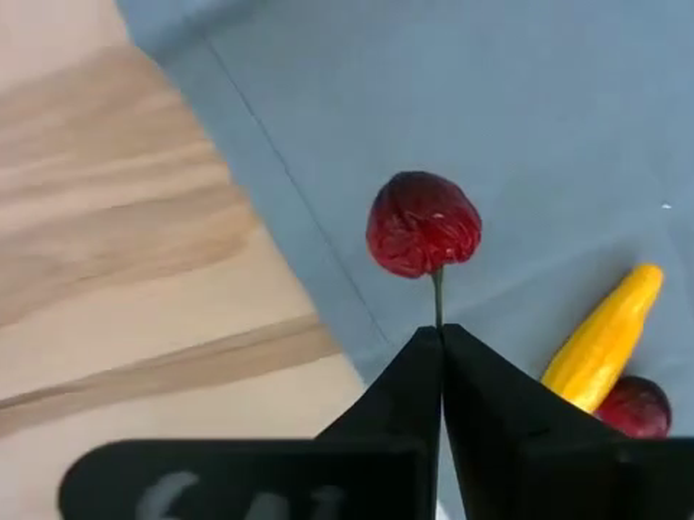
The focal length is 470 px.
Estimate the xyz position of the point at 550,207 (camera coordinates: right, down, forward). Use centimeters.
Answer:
(6.4, -1.7, 14.2)

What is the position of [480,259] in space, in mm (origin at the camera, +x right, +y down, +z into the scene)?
(43, 0, 146)

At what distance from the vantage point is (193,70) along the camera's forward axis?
0.13 m

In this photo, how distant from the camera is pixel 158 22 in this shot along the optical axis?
0.13 metres

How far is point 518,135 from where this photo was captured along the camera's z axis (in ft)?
0.45

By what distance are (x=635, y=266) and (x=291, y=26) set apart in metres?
0.13

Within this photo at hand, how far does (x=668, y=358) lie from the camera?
15.6cm

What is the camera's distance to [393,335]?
15.4 centimetres

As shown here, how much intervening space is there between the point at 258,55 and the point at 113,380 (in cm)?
11.3

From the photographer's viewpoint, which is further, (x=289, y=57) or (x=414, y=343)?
(x=289, y=57)

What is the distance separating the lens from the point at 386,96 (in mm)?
133

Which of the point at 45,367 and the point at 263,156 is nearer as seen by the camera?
the point at 263,156

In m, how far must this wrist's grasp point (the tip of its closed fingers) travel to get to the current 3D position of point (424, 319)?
0.04

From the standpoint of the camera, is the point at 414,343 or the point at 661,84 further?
the point at 661,84

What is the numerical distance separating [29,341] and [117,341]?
2.7 cm

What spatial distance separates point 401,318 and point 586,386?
66mm

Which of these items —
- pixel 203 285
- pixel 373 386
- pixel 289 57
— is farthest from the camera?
pixel 203 285

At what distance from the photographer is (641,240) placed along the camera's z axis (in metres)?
0.14

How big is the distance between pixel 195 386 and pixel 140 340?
0.076 feet

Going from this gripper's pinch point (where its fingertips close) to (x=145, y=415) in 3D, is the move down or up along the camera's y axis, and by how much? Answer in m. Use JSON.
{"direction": "down", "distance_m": 0.032}

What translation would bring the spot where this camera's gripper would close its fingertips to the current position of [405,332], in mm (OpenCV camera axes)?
(-2, 4, 46)

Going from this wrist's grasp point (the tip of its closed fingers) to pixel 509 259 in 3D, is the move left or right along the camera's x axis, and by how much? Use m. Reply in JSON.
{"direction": "right", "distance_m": 0.031}

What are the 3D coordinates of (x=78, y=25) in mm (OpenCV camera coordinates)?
(-71, -62, 131)

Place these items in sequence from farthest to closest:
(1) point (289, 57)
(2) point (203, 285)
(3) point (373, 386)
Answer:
(2) point (203, 285), (1) point (289, 57), (3) point (373, 386)

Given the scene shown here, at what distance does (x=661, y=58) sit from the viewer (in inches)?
5.09

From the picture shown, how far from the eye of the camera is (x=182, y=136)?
5.45 inches
